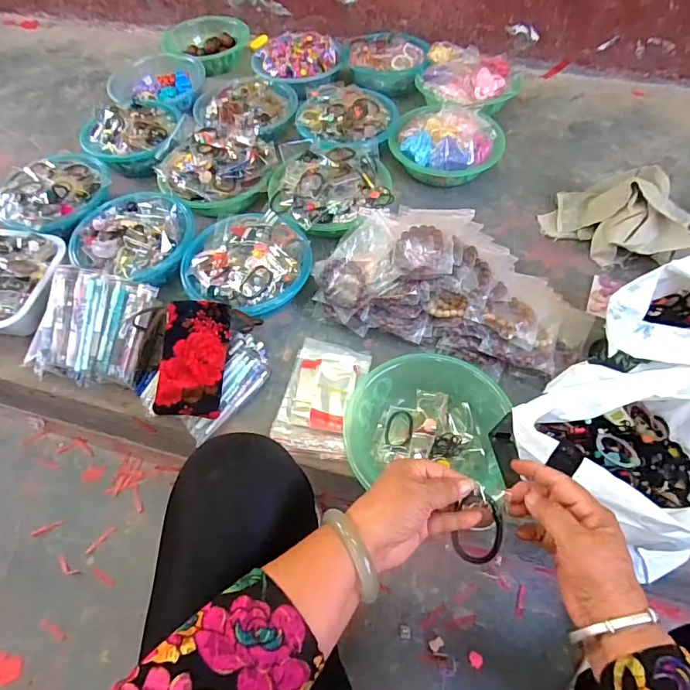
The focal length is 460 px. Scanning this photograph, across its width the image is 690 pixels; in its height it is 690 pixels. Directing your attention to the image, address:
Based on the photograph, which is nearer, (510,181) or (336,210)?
(336,210)

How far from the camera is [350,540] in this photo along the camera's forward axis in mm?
357

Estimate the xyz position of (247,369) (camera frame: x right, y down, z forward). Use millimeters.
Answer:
(-152, 38, 722)

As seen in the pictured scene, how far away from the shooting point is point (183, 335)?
2.299 feet

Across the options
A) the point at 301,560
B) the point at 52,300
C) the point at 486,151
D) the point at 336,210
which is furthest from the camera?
the point at 486,151

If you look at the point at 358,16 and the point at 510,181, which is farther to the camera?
the point at 358,16

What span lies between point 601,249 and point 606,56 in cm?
69.1

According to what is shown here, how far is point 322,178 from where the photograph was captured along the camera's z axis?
34.52 inches

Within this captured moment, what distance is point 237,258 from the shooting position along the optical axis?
796 millimetres

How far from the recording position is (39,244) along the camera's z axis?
0.844m

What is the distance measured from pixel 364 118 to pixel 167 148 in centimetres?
42.3

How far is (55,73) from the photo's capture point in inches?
52.35

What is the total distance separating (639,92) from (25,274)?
1509 millimetres

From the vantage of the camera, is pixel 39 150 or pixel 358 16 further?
pixel 358 16

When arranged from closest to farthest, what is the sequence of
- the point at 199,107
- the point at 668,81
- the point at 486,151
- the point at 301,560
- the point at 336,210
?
the point at 301,560 → the point at 336,210 → the point at 486,151 → the point at 199,107 → the point at 668,81

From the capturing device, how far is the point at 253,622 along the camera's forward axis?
1.031 feet

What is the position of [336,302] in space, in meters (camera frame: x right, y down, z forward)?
(-0.015, -0.073, 0.786)

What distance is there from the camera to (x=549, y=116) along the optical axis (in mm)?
1135

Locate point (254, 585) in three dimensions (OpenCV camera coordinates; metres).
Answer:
(-0.065, 0.175, 0.335)

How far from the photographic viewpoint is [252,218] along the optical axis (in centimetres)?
85.7

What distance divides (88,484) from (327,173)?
74.6cm

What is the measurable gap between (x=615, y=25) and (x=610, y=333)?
0.940m

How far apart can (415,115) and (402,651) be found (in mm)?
1039
